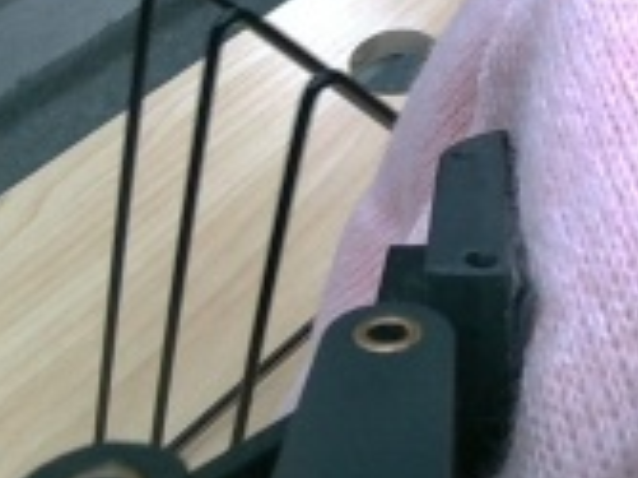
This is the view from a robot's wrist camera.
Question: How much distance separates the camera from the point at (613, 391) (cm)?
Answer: 7.4 centimetres

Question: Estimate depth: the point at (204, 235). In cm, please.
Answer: 37.9 centimetres

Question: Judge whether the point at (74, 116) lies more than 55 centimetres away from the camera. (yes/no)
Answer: yes

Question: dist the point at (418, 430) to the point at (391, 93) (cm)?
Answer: 36.4 centimetres

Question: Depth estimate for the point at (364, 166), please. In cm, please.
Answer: 38.4 centimetres

